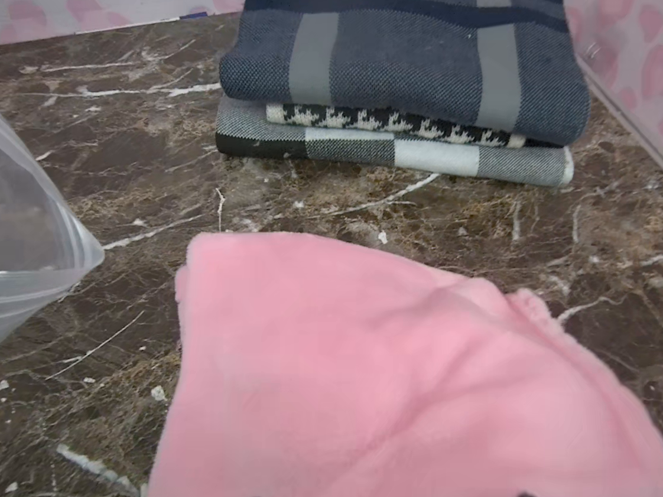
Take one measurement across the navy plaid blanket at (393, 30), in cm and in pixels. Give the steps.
Physical size ≈ 28.3 cm
Edges: (245, 9), (574, 56)
Size in the image = sqrt((574 - 245)^2 + (56 - 9)^2) = 332 px
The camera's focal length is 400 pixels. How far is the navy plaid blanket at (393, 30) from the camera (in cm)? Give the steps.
Depth = focal length * physical size / size in the image = 400 * 28.3 / 332 = 34.1 cm
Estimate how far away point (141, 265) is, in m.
0.30
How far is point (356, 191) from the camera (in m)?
0.35
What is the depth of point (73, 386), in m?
0.25
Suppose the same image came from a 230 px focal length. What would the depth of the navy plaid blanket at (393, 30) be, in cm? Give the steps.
Depth = focal length * physical size / size in the image = 230 * 28.3 / 332 = 19.6 cm
